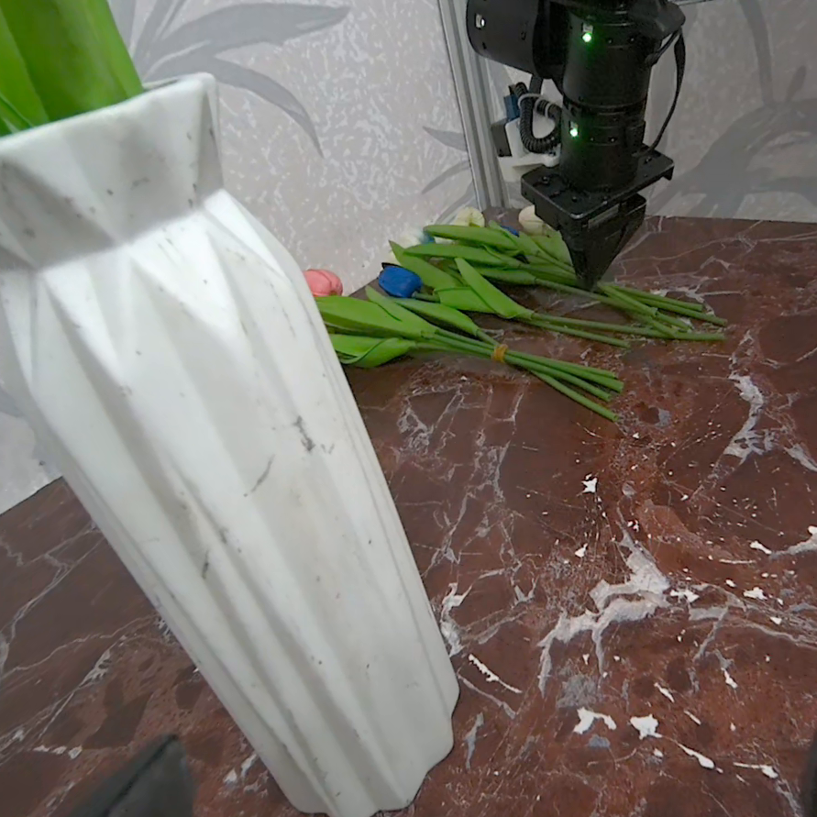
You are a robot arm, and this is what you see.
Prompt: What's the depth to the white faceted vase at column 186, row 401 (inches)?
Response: 6 in

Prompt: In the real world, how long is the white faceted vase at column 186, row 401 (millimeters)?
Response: 236 mm

